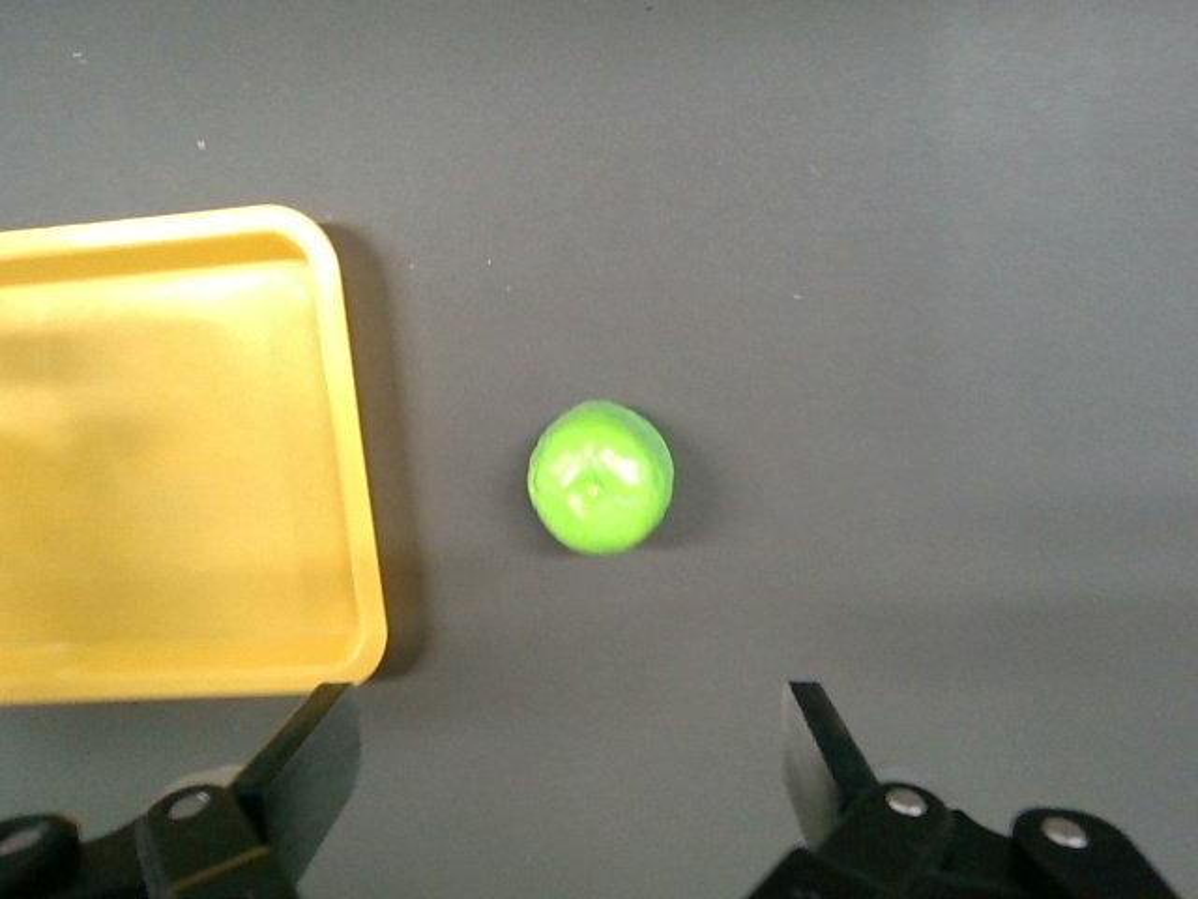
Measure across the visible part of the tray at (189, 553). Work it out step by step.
Actual size ≈ 26.8 cm
Opposite edges: (176, 215), (194, 696)
Size in pixels = √((194 − 176)² + (696 − 215)²) = 481 px
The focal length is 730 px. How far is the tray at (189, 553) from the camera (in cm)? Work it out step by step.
Depth = focal length × actual size / size in pixels = 730 × 26.8 / 481 = 40.7 cm
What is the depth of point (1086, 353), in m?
0.370
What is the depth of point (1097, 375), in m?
0.371
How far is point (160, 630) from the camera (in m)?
0.436
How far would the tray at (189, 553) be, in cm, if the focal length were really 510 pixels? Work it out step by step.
Depth = focal length × actual size / size in pixels = 510 × 26.8 / 481 = 28.4 cm
